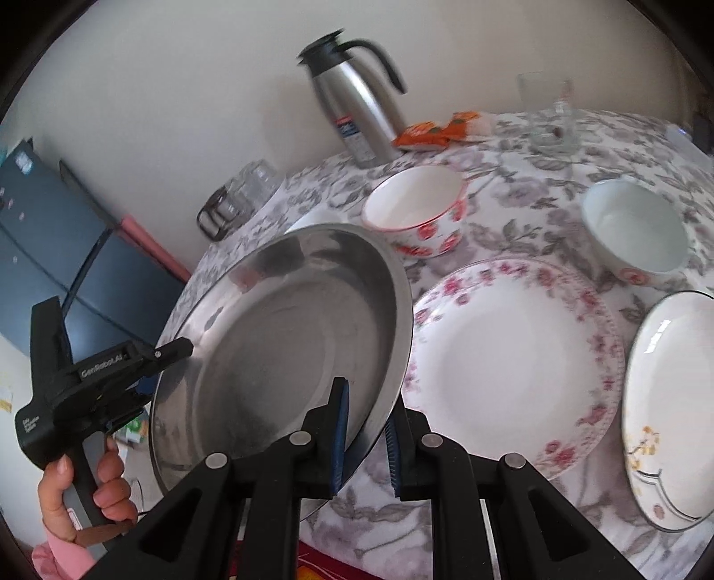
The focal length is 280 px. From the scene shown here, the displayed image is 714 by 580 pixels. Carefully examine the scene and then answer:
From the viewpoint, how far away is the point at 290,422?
15.6cm

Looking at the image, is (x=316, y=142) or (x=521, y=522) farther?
(x=316, y=142)

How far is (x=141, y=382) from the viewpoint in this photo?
19.1 cm

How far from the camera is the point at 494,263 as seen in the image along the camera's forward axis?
0.214 meters

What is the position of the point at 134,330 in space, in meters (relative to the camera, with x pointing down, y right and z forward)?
(0.087, -1.237, 1.111)

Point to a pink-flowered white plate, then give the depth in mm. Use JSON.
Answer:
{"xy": [513, 356], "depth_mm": 188}

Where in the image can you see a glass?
(548,112)

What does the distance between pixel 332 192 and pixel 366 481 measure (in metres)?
0.477

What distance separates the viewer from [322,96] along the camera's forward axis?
0.365 metres

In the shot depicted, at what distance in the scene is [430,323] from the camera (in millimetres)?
232

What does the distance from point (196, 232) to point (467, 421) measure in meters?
1.318

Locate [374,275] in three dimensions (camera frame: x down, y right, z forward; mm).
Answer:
(-24, 8, 167)

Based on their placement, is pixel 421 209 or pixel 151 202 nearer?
pixel 421 209

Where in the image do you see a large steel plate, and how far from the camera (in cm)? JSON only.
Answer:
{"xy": [290, 334], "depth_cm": 19.5}

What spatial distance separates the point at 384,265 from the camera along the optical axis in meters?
0.148

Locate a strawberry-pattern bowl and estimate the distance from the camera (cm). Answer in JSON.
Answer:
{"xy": [415, 209], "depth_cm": 33.0}

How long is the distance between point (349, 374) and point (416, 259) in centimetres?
18.2

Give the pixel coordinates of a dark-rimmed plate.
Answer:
[670,401]

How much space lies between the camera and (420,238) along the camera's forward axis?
24.8 cm

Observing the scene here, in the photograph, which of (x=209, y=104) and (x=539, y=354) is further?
(x=209, y=104)

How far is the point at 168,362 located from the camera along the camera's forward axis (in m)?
0.182

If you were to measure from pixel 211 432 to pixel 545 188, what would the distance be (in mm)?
426

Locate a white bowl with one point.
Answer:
[634, 233]
